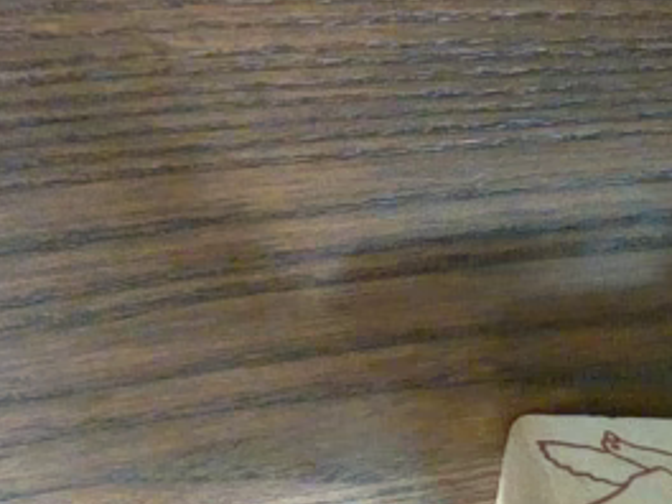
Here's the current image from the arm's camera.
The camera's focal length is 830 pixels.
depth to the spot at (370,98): 90 millimetres
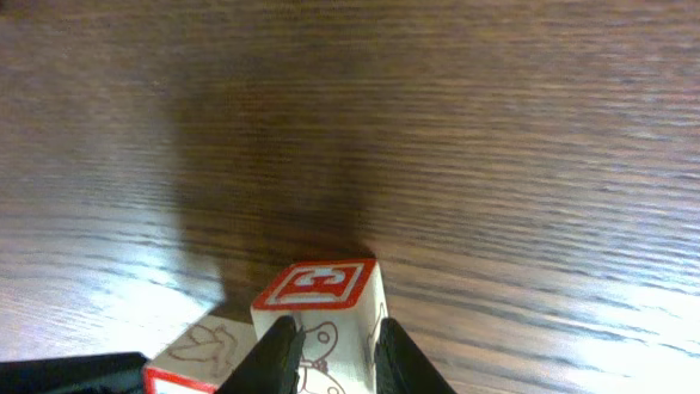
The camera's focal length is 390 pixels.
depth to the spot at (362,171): 114 millimetres
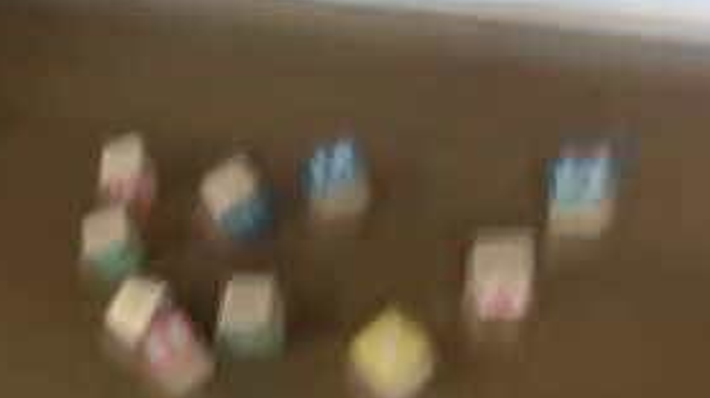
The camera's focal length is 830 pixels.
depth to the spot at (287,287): 507 millimetres
